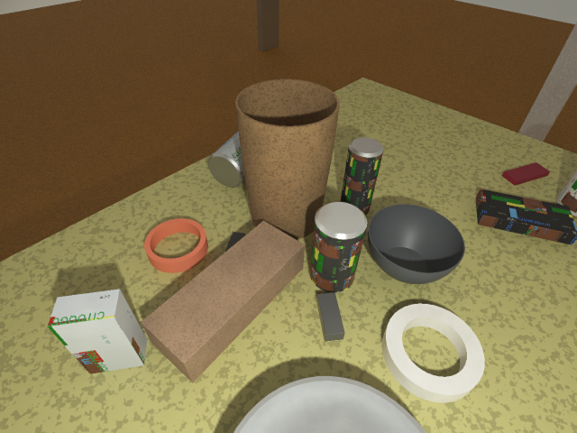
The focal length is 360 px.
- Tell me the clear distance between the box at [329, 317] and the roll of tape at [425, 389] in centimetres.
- 4.9 cm
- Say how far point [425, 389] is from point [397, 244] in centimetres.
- 22.8 cm
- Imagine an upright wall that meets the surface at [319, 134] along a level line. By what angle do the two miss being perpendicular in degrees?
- 89 degrees
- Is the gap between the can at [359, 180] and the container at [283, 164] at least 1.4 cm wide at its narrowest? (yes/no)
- Yes
